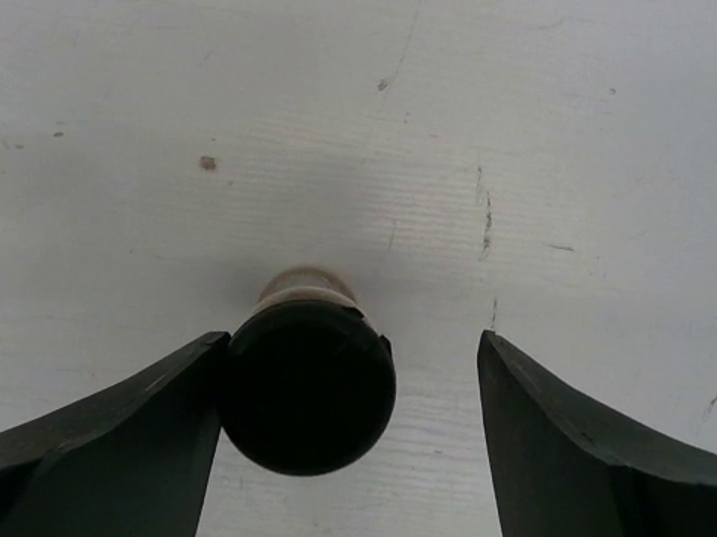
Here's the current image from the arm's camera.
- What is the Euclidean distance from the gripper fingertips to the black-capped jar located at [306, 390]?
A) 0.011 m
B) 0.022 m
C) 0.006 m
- B
